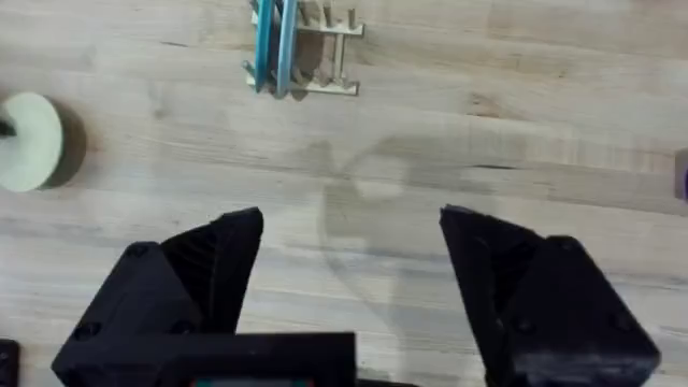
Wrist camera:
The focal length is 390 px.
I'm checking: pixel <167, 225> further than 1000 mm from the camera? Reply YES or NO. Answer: NO
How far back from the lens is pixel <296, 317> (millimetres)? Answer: Close to 481 mm.
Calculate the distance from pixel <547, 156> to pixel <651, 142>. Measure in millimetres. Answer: It's about 126 mm.
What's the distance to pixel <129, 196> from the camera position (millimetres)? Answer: That's 473 mm.
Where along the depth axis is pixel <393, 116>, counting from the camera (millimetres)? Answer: It's about 468 mm away.
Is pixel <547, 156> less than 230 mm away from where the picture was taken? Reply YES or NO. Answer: NO
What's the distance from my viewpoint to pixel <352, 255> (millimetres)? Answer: Estimated at 476 mm.
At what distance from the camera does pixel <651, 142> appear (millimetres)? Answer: It's roughly 469 mm from the lens.
